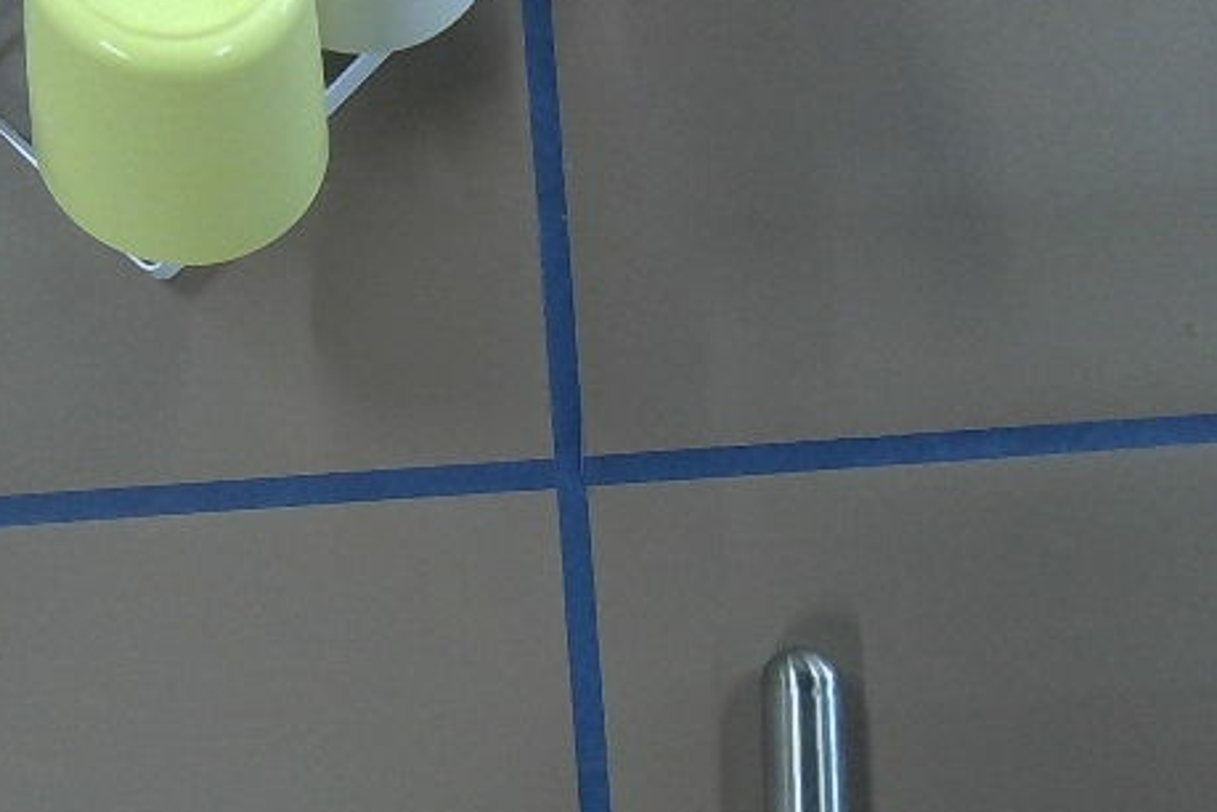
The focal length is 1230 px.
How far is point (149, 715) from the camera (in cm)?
39.0
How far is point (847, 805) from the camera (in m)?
0.386
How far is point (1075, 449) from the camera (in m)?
0.397
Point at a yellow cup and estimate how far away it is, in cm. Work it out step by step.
Pixel: (176, 75)
Edge pixels: (29, 61), (316, 36)
Apparent size = √((316 − 29)² + (61 − 36)²) = 288 px
True size ≈ 6.2 cm
Distance from the camera = focal length × true size ÷ apparent size = 1230 × 6.2 ÷ 288 = 26.5 cm
